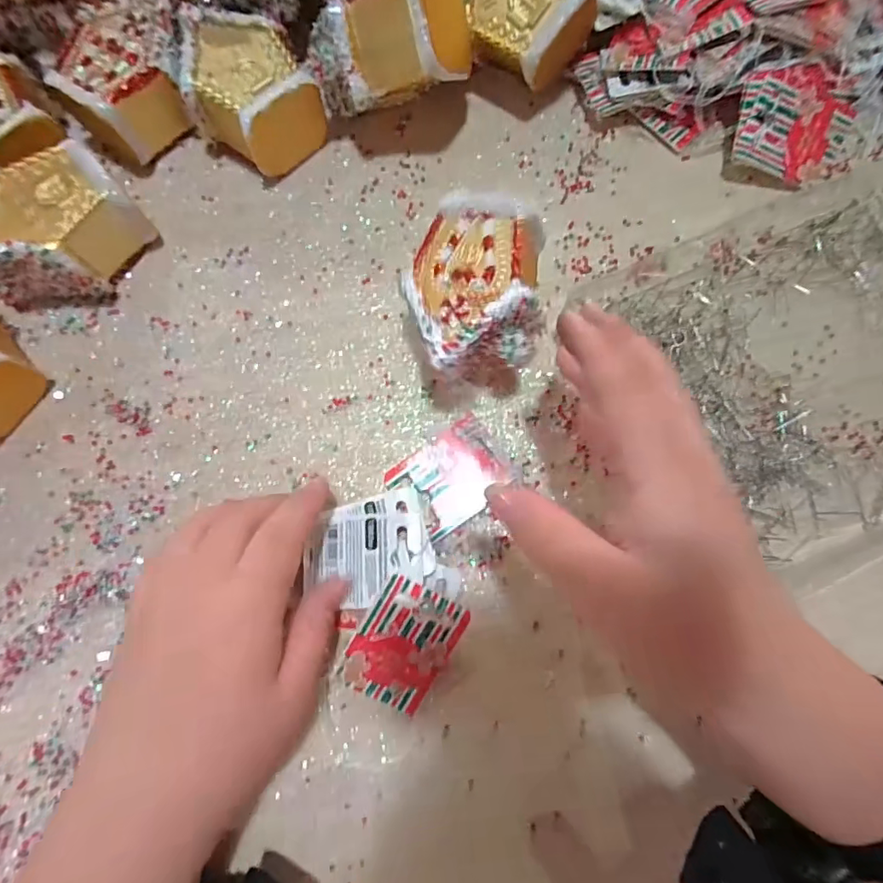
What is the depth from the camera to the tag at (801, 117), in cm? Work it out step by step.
Edge pixels: (735, 125), (853, 124)
True span across the line of sight ≈ 6.6 cm
Span in the image = sqrt((853 - 735)^2 + (125 - 124)^2) = 118 px
Focal length ≈ 520 px
Distance from the camera = focal length * true span / span in the image = 520 * 6.6 / 118 = 29.1 cm
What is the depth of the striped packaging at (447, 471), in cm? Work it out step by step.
Edge pixels: (385, 489), (477, 419)
True span across the line of sight ≈ 6.0 cm
Span in the image = sqrt((477 - 385)^2 + (489 - 419)^2) = 116 px
Distance from the camera = focal length * true span / span in the image = 520 * 6.0 / 116 = 26.9 cm
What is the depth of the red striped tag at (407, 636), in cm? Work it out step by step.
Edge pixels: (432, 588), (367, 695)
True span across the line of sight ≈ 5.9 cm
Span in the image = sqrt((432 - 367)^2 + (695 - 588)^2) = 125 px
Distance from the camera = focal length * true span / span in the image = 520 * 5.9 / 125 = 24.5 cm
